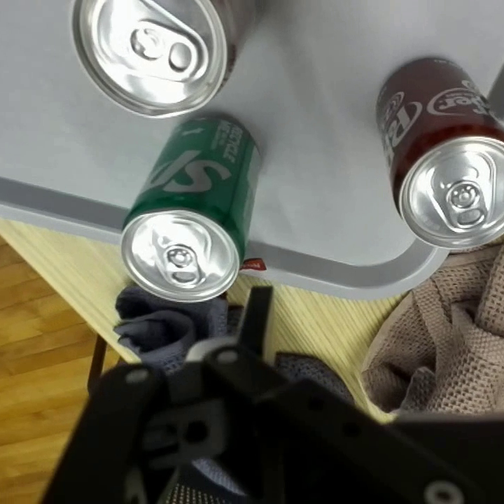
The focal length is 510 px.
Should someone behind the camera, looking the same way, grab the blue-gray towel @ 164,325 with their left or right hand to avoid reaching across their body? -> left
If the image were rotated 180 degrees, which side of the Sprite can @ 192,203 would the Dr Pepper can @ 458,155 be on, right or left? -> left
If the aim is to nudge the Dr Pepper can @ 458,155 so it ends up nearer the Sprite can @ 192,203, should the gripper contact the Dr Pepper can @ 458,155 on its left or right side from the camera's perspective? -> right
